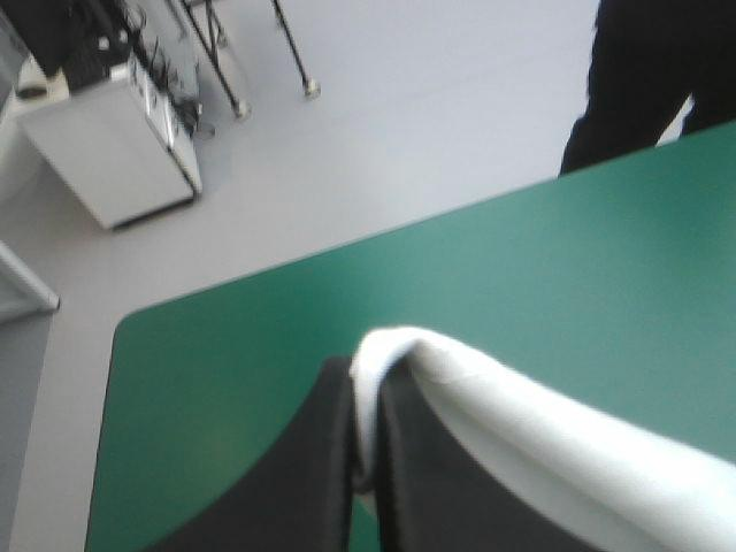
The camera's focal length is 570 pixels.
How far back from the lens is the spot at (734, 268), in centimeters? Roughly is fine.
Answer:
Looks like 62 cm.
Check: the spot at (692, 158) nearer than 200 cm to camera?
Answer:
Yes
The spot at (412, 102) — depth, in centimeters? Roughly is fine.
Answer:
The depth is 245 cm.
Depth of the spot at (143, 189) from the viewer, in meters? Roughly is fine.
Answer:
Depth: 2.21 m.
